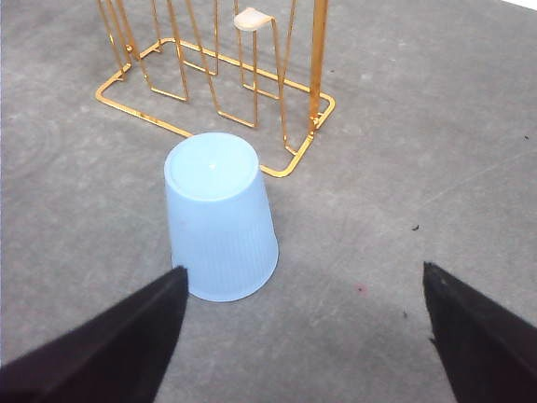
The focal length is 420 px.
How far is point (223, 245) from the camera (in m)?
0.27
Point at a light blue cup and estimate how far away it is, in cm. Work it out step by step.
Location: (222, 237)
Opposite edges: (169, 222), (270, 211)
Apparent size = √((270 - 169)² + (222 - 211)²) = 102 px
Actual size ≈ 6.7 cm
Distance from the camera = focal length · actual size / apparent size = 420 · 6.7 / 102 = 27.6 cm
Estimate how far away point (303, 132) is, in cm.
43.1
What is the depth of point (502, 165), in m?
0.42
